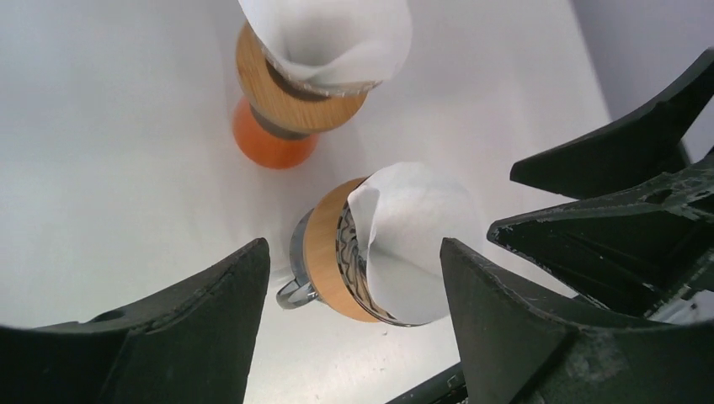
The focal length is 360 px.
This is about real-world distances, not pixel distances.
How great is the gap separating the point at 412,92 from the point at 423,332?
301 millimetres

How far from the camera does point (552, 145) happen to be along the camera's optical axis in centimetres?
55.3

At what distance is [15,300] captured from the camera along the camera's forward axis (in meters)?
0.291

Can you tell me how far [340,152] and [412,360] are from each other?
0.253 metres

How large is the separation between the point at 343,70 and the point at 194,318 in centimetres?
16.5

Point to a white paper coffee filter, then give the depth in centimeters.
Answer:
[412, 227], 26.6 centimeters

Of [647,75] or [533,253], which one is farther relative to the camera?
[647,75]

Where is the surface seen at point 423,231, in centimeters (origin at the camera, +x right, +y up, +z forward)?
(4.7, -2.1, 26.6)

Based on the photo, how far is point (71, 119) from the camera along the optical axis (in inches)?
12.72

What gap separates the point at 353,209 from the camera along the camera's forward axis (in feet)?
0.754

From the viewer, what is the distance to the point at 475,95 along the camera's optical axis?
0.509m

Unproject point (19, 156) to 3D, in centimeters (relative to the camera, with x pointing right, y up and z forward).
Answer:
(-28.8, 3.9, 30.5)

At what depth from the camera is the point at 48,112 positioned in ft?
1.041

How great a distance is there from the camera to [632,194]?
6.21 inches

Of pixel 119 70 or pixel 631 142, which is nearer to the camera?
pixel 631 142

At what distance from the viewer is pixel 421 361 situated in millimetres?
418

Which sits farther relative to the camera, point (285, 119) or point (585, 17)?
point (585, 17)

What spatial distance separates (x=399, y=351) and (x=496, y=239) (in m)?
0.258
